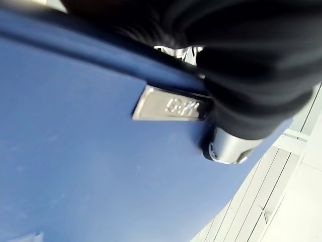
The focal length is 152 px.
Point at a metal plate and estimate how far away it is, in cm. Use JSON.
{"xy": [171, 106], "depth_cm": 7.2}
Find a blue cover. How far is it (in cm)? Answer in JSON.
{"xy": [76, 166], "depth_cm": 6.5}
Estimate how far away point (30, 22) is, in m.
0.040
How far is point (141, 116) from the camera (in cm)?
6.7
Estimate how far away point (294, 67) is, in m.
0.048
